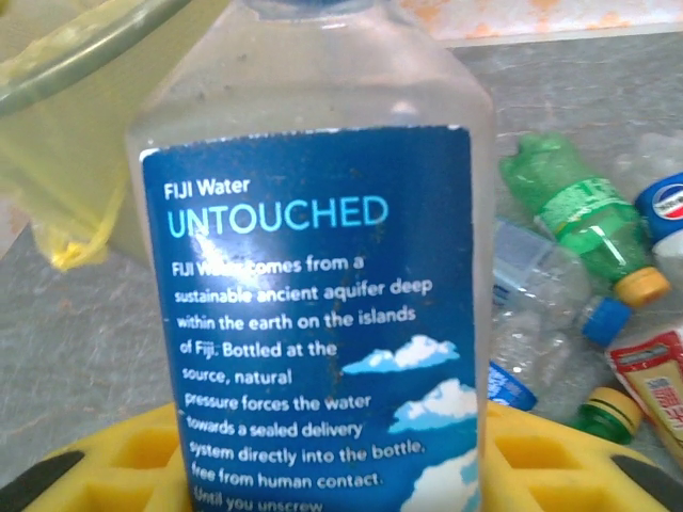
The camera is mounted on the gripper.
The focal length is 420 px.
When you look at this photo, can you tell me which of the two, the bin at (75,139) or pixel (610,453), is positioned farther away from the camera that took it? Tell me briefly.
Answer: The bin at (75,139) lies farther out.
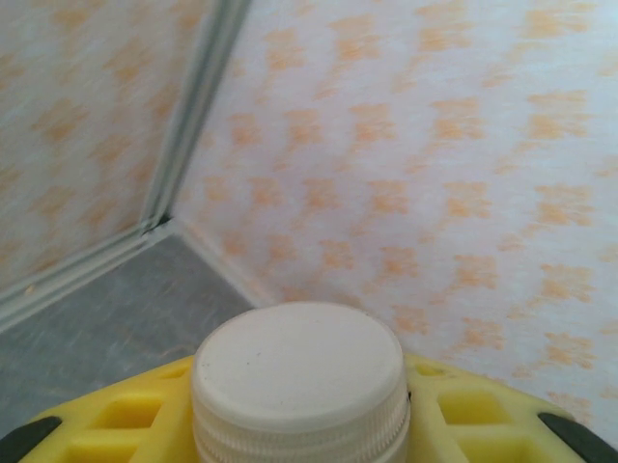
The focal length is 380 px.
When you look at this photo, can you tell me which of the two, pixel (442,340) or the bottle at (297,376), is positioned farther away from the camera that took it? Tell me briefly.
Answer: Pixel (442,340) lies farther out.
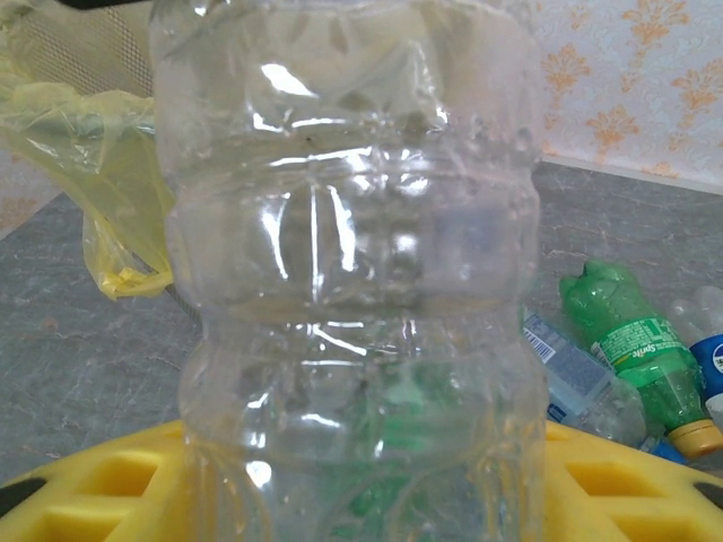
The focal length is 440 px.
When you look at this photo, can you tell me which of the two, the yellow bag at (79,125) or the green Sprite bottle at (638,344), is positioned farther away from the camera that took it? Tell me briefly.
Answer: The green Sprite bottle lies farther out.
